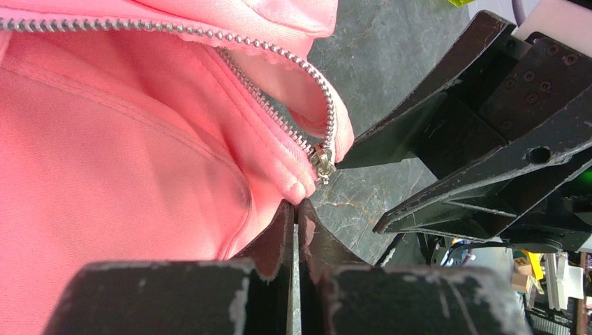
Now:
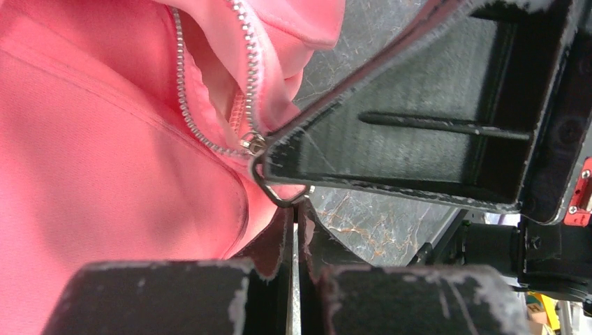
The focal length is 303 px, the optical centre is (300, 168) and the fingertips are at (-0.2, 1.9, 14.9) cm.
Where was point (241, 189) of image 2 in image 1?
[243, 185]
